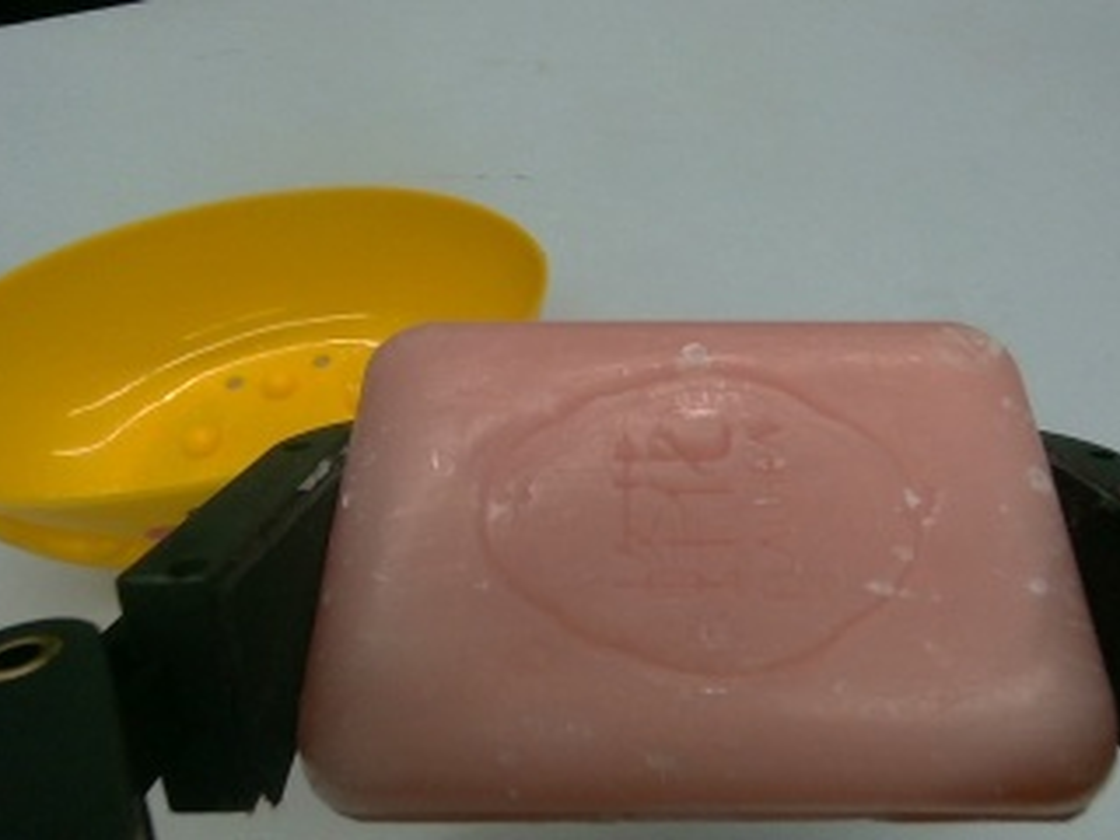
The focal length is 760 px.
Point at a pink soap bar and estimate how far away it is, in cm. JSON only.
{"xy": [705, 596], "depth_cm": 6.9}
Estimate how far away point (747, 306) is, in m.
0.23
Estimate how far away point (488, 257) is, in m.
0.17
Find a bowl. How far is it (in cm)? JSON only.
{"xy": [173, 341], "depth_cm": 17.5}
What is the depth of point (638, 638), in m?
0.07
